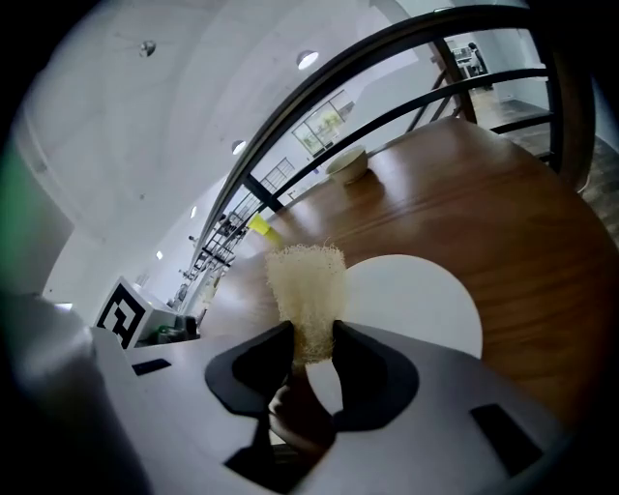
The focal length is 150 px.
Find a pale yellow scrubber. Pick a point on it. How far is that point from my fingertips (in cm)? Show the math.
Where the fingertips would meet: pixel (303, 319), depth ≈ 10.7 cm
Pale yellow scrubber: pixel (306, 276), depth ≈ 10.6 cm
Forward = object depth − fingertip depth = 10.6 − 10.7 = -0.1 cm
Right of the fingertips ≈ 0.2 cm
Down from the fingertips ≈ -3.5 cm
Distance = √(forward² + right² + down²) = √((-0.1)² + 0.2² + (-3.5)²) = 3.5 cm
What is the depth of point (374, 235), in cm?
18.6
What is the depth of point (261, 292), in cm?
30.5
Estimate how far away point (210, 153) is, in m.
3.38
